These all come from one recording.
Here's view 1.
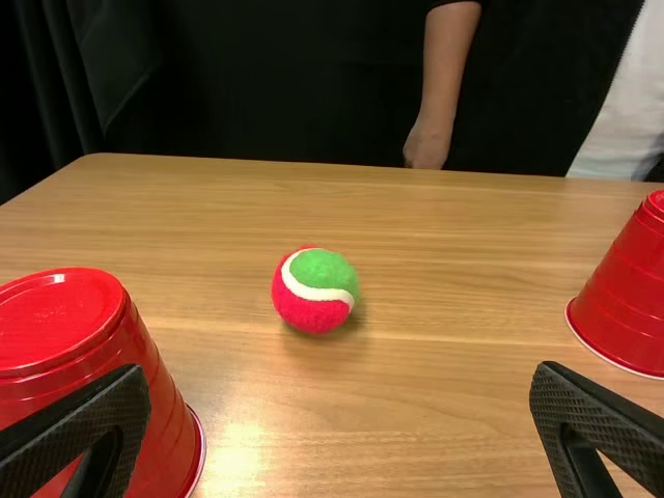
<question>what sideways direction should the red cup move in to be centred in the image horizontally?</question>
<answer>Right</answer>
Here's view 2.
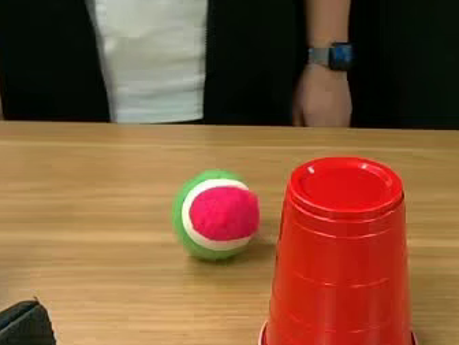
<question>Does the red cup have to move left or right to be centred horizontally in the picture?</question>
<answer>Left</answer>
